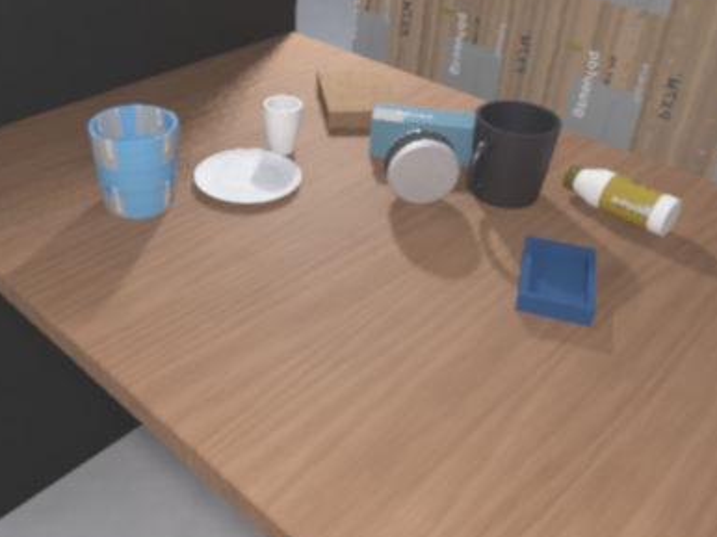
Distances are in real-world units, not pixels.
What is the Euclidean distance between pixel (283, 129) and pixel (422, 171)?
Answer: about 20 centimetres
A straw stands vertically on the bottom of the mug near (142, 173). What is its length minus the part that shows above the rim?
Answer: about 10 centimetres
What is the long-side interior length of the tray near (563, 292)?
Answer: about 9 centimetres
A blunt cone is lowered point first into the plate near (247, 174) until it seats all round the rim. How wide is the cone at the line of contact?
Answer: about 13 centimetres
